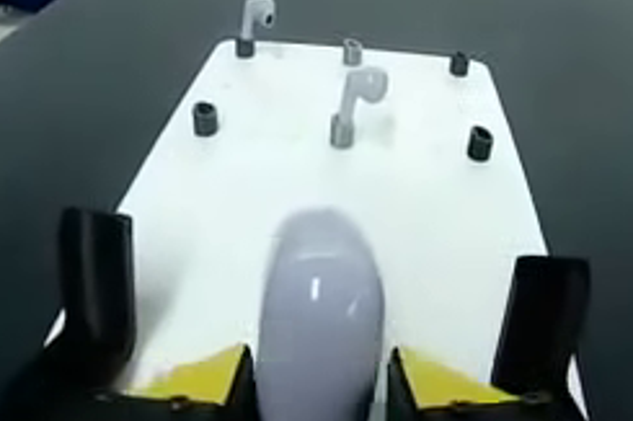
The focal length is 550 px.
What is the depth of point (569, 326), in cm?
12.2
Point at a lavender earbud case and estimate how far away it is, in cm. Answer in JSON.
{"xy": [319, 324], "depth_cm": 9.0}
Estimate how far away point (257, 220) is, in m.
0.194
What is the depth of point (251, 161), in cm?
22.3
